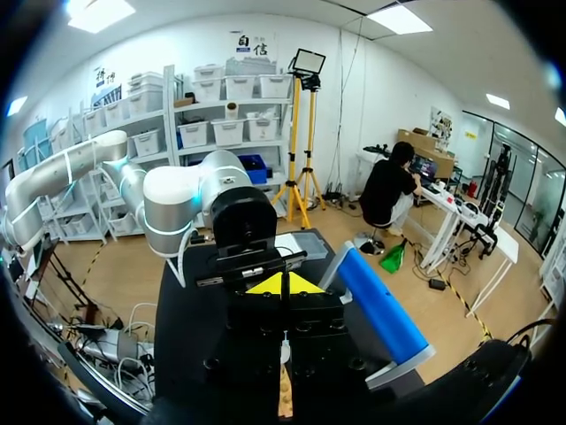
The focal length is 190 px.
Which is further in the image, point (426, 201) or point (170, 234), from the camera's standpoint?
point (426, 201)

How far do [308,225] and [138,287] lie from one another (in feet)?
6.188

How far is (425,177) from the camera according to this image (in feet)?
5.256

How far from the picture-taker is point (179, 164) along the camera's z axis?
62.27 inches

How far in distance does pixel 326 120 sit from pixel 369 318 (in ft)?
8.020

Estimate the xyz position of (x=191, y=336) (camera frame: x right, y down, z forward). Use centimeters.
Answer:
(-27.4, 37.4, 38.9)

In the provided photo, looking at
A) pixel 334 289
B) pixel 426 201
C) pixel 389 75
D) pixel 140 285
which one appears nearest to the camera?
pixel 334 289

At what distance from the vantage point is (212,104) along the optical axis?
54.31 inches

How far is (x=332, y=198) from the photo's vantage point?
2749mm

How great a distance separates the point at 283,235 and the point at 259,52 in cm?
213.7

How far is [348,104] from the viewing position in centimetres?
225.2

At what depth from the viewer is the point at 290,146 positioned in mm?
1739

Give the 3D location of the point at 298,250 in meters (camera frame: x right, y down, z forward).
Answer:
(0.043, 0.153, 0.652)

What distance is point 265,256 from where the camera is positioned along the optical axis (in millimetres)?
203

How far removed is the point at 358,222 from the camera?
7.495ft

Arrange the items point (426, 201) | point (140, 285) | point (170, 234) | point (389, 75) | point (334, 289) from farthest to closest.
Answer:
point (426, 201) → point (389, 75) → point (140, 285) → point (334, 289) → point (170, 234)

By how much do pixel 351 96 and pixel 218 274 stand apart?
2784mm

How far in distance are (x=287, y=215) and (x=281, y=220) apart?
0.423 feet

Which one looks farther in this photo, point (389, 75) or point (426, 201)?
point (426, 201)

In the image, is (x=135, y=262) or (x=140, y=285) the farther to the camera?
(x=135, y=262)

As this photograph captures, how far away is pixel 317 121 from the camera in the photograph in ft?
7.387

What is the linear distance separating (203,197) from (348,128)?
265.3 centimetres

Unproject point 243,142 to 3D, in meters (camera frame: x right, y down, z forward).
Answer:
(-0.404, -0.603, 1.663)
